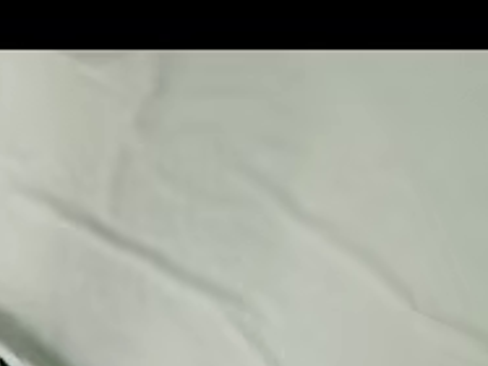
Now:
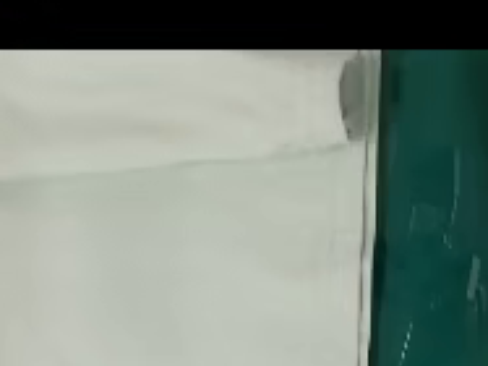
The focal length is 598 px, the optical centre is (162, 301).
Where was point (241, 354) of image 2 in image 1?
out of view
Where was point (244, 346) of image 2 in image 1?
out of view
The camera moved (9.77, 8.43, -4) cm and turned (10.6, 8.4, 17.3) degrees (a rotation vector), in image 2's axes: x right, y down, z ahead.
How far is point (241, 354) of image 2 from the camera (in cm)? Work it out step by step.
Match in image 1: out of view, so can't triangulate
Depth ≈ 34.2 cm
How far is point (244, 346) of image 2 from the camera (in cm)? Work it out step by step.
Match in image 1: out of view, so can't triangulate
Depth ≈ 34.0 cm
